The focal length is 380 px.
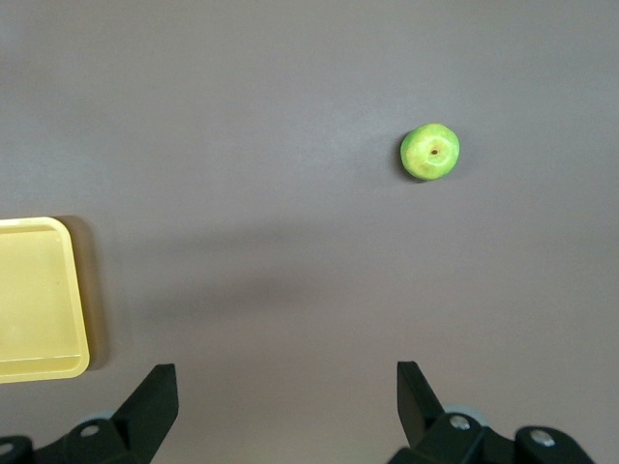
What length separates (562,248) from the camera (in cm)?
61.4

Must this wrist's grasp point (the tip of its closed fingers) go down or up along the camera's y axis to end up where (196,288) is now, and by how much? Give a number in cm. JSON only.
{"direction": "down", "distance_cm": 3.1}

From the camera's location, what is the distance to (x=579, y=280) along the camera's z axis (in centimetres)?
62.2

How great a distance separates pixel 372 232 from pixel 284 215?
0.14 meters

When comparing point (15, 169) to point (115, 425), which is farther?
point (15, 169)

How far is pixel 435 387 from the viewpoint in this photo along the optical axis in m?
0.65

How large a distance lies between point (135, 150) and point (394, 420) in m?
0.63

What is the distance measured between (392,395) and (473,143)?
0.44 metres

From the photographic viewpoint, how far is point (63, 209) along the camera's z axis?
59.3 cm

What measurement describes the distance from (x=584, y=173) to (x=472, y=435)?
2.142 feet

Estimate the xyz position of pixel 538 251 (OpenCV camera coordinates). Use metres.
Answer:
(0.374, 0.030, 0.614)

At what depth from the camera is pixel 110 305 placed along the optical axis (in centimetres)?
61.7

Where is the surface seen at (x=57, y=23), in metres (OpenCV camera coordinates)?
(-0.378, -0.313, 0.552)

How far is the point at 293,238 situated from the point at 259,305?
127 millimetres

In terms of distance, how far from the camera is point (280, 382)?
64.1 centimetres

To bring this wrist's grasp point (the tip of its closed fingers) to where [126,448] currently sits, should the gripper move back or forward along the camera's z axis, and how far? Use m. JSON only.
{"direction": "back", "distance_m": 0.057}

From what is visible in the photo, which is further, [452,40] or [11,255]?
[11,255]

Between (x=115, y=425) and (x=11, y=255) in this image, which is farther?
(x=11, y=255)

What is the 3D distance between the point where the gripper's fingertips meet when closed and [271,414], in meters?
0.55

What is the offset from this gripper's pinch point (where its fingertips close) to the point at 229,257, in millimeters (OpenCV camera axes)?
(-122, -21, 444)

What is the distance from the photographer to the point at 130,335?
0.62 metres

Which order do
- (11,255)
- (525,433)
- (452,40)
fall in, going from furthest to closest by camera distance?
(11,255)
(452,40)
(525,433)

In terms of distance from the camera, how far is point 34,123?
0.57 metres

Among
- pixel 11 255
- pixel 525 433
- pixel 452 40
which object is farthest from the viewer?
pixel 11 255

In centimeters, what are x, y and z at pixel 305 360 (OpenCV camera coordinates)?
(-1.1, 21.5, 63.6)

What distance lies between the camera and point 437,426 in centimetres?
10.4

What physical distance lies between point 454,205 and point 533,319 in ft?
0.80
